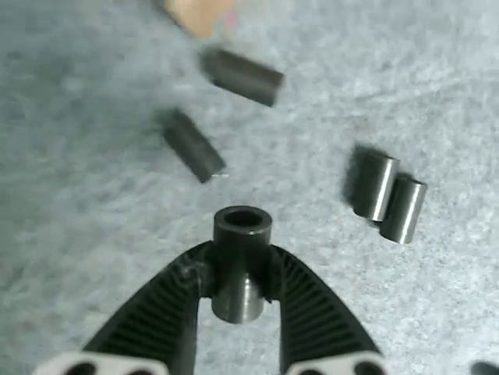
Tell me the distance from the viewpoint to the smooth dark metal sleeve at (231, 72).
0.170 metres

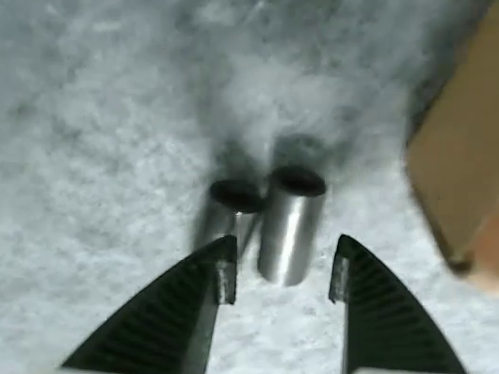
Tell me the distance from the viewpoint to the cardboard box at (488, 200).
0.081 metres

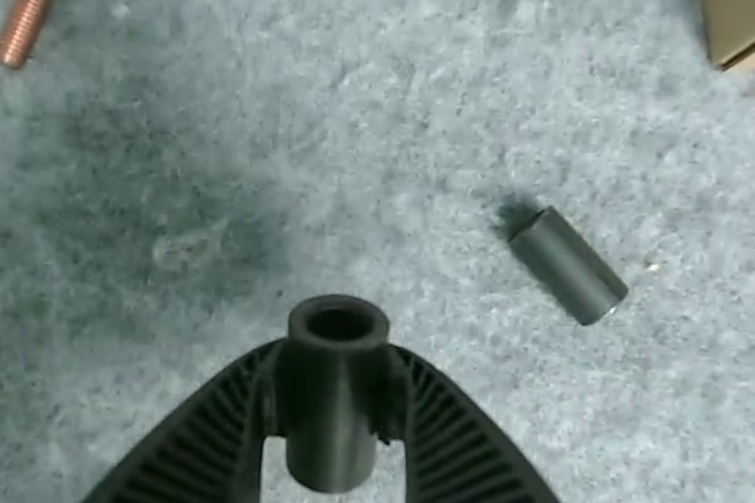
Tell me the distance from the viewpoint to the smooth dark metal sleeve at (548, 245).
0.176 metres

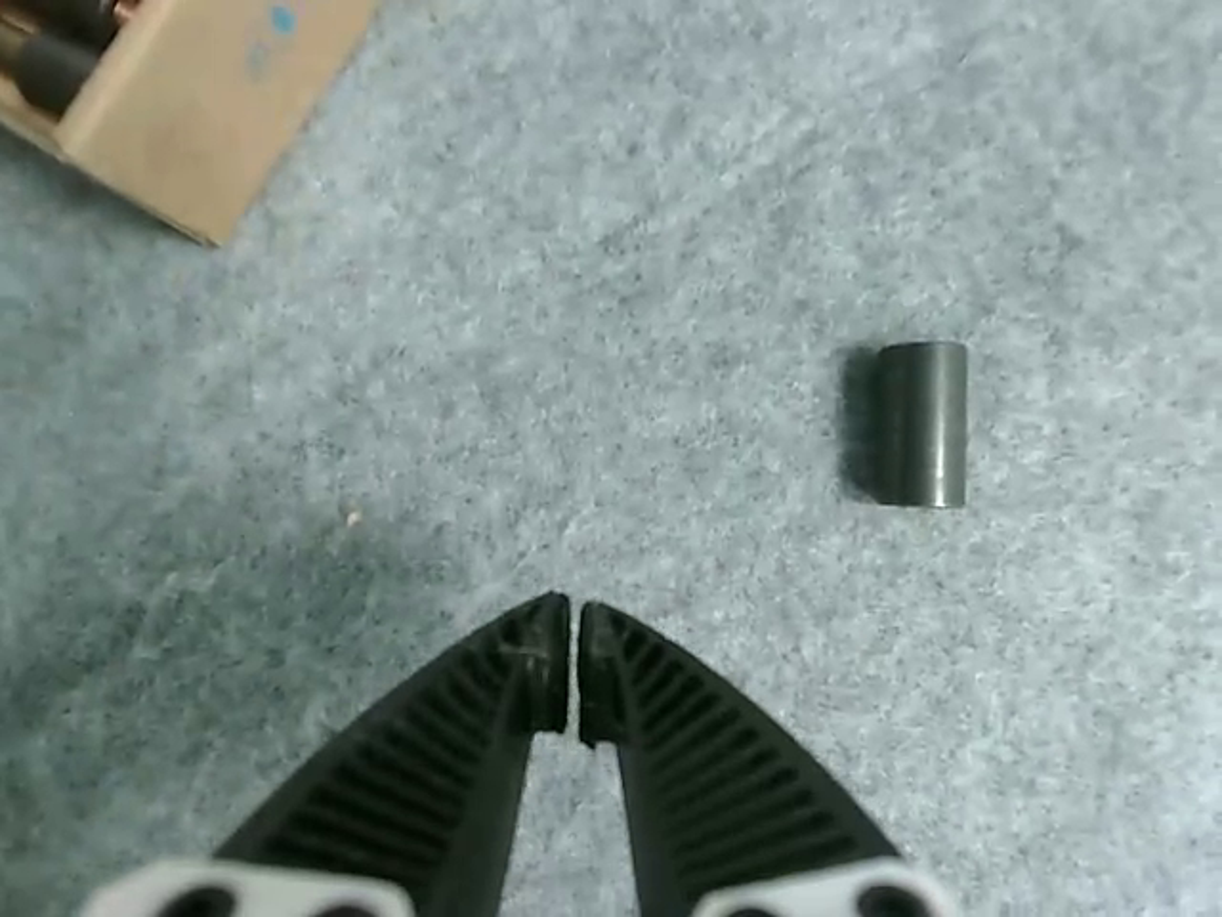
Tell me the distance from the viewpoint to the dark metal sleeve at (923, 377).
0.176 metres

